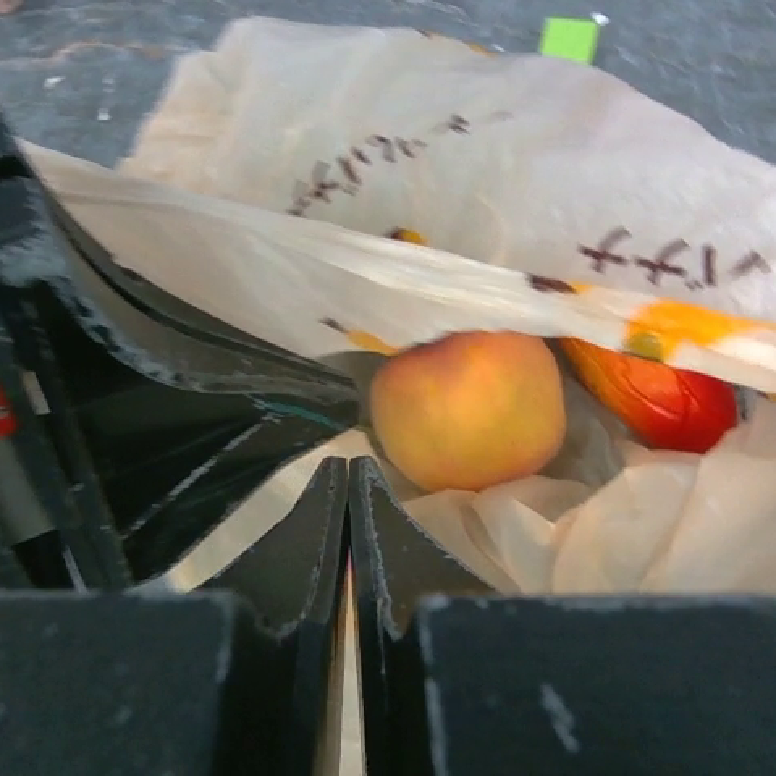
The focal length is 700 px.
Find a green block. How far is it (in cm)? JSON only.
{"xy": [571, 33], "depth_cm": 34.4}
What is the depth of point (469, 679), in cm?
3.1
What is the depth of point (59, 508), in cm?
11.7
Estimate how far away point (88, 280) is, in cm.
11.4
